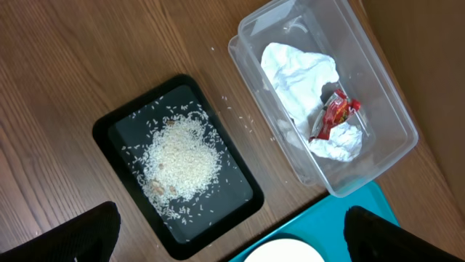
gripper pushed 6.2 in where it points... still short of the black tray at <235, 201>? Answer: yes
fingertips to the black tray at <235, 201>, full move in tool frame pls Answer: right 0.1 in, then down 9.3 in, then forward 10.6 in
